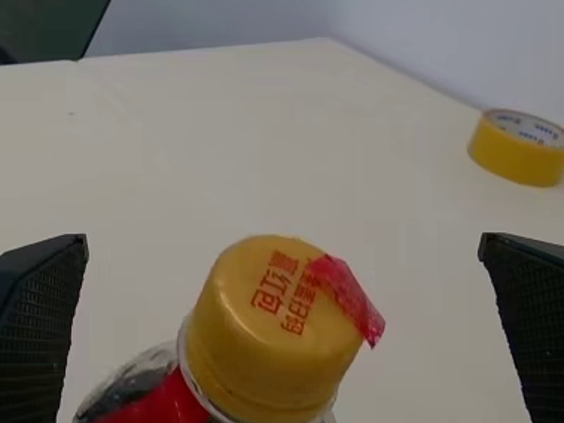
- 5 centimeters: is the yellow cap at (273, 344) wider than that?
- no
